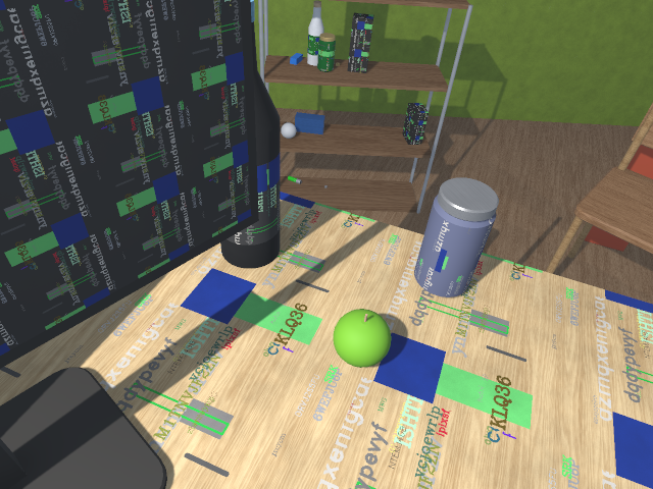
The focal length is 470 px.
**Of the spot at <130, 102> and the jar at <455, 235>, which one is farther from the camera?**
the jar at <455, 235>

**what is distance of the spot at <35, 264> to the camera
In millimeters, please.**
284 millimeters

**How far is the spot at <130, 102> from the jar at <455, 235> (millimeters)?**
349 millimeters

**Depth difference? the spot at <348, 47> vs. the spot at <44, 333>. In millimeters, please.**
2380 millimeters

